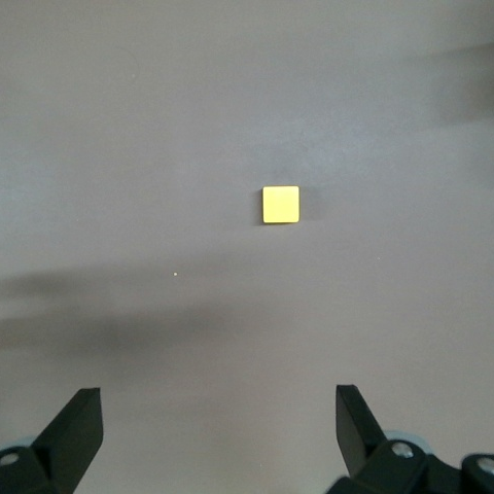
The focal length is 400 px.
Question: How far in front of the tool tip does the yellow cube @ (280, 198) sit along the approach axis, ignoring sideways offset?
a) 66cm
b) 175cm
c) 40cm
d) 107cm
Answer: c)

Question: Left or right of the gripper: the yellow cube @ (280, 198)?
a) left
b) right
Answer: b)

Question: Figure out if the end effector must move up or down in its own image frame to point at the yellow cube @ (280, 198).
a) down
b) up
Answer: b)

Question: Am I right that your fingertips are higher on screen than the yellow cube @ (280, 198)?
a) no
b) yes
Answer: a)

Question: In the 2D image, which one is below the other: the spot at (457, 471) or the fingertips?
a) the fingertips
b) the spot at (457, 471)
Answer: b)

